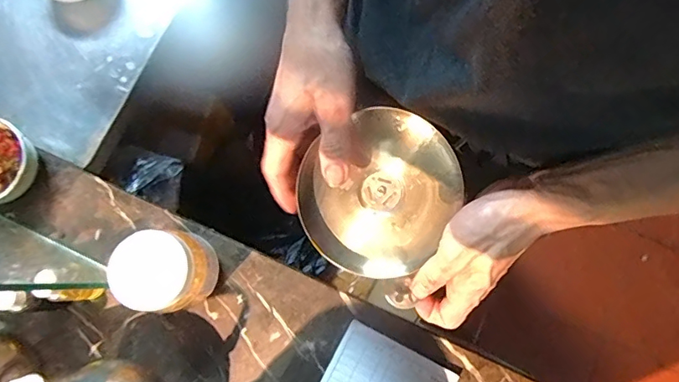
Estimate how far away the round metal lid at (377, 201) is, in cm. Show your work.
Edge pixels: (380, 106), (380, 280)
Real size: about 14.4 cm
Size in the image = 280 - 106 = 174 px
Focal length: about 500 px
Distance = focal length * real size / size in the image = 500 * 14.4 / 174 = 41.4 cm
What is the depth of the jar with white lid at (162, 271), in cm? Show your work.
Edge pixels: (105, 269), (219, 269)
Real size: about 11.7 cm
Size in the image = 219 - 105 = 114 px
Distance = focal length * real size / size in the image = 500 * 11.7 / 114 = 51.3 cm
